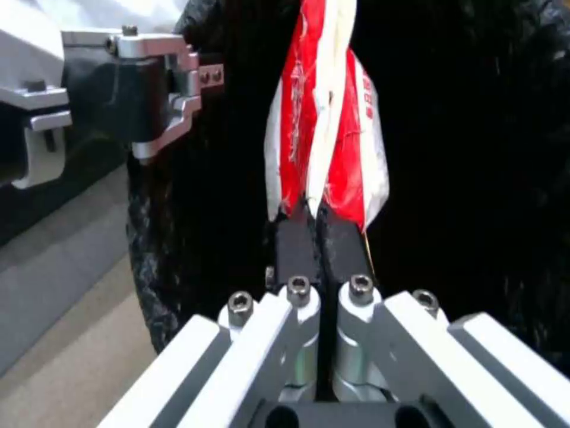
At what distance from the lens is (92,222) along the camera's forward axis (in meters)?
0.595

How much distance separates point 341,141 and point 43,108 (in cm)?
12.5

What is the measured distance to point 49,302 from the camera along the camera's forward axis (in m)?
0.574

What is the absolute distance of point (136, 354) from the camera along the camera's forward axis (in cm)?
54.2

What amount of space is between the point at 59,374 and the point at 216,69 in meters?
0.590

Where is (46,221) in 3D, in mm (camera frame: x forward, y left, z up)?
(533, 445, -8)

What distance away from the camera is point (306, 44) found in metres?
0.143

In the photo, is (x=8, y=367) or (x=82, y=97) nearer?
(x=82, y=97)

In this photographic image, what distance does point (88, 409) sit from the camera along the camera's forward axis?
49.8 cm

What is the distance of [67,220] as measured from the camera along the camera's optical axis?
0.560m

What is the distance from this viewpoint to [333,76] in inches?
5.24

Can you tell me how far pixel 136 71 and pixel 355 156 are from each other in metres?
0.104

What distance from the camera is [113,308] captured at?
0.604 m

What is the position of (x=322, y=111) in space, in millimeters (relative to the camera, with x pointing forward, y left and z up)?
(131, -17, 35)

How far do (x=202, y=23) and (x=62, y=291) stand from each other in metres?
0.605

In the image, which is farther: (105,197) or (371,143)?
(105,197)
